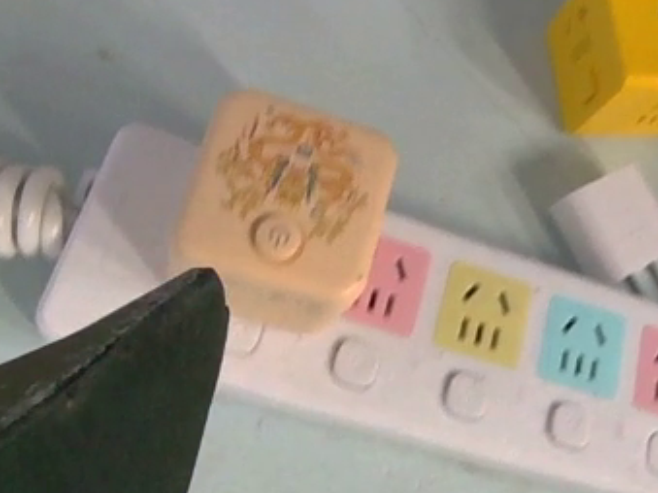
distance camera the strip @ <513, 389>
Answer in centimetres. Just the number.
30.5
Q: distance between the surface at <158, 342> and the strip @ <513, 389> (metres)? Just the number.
0.205
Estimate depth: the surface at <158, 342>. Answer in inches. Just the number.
4.9
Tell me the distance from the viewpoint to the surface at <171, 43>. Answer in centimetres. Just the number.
35.1
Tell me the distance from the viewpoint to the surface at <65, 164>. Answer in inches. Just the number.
13.0
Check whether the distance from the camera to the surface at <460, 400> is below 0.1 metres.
nope
